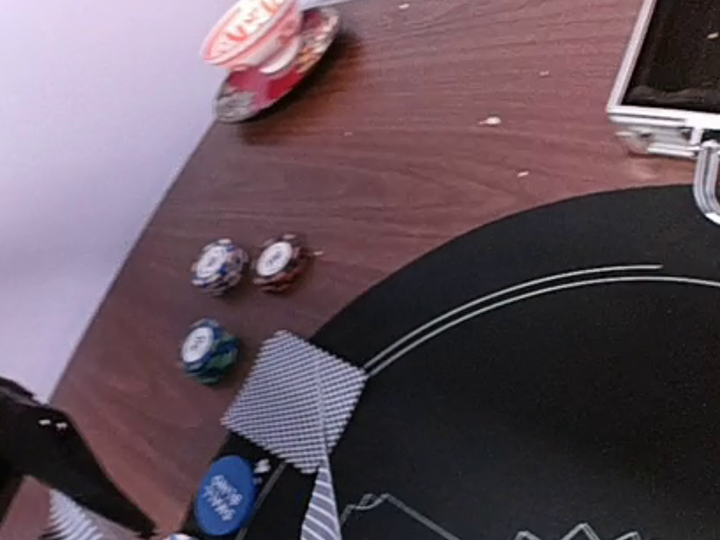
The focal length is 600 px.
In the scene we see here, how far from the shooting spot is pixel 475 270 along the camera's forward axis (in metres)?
0.309

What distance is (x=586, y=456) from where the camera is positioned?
0.224 metres

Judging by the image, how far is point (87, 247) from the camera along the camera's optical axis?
0.600 m

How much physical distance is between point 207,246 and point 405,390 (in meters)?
0.258

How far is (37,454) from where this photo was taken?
0.203 meters

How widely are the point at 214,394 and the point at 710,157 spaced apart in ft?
1.066

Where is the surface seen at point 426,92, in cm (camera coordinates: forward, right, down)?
(42.3, 4.8, -12.9)

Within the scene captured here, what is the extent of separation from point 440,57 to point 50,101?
397 mm

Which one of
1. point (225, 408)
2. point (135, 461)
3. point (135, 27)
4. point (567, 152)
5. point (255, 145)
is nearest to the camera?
point (567, 152)

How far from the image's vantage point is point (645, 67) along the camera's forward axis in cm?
27.4

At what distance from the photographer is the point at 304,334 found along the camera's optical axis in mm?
363

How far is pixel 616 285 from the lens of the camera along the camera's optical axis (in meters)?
0.257

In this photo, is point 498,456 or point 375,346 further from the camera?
point 375,346

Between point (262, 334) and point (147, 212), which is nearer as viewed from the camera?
point (262, 334)

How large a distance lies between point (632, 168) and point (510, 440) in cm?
15.2

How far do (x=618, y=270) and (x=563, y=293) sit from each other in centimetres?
2.8

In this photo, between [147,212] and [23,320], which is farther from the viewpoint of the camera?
[147,212]

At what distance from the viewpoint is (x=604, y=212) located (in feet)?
0.920

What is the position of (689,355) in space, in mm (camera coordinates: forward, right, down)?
(220, 136, 33)

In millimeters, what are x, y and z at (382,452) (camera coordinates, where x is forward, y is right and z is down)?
(284, 11, 89)

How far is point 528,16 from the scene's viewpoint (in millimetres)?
402

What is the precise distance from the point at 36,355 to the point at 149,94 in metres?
0.312

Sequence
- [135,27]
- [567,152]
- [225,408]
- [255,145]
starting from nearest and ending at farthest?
[567,152]
[225,408]
[255,145]
[135,27]
